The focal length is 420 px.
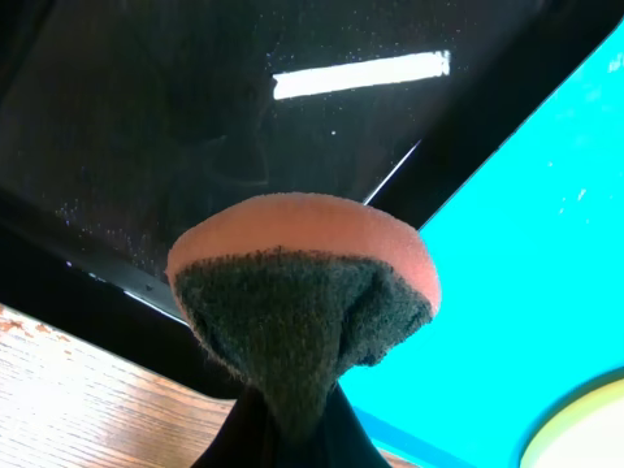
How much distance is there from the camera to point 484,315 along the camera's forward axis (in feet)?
0.927

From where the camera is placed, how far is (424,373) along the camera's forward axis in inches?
11.67

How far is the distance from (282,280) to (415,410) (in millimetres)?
285

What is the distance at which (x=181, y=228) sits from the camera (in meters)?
0.218

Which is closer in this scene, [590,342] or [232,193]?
[232,193]

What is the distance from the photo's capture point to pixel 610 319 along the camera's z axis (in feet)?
1.000

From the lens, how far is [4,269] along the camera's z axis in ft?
0.633

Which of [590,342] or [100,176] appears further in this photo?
[590,342]

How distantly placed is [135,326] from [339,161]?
0.467 ft

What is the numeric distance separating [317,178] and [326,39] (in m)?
0.066

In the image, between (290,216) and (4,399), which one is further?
(4,399)

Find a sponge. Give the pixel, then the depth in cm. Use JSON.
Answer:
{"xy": [303, 286], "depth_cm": 6.7}

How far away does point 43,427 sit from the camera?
0.261 metres

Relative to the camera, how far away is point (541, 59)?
203 millimetres

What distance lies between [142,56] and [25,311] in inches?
5.01

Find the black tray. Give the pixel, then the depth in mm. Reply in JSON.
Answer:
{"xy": [108, 117], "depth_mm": 189}

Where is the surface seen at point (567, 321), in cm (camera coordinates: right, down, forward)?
(17.7, 6.1, 29.9)

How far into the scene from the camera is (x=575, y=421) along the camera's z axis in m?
0.342

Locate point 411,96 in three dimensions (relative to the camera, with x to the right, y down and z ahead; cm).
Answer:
(4.9, -6.8, 21.1)
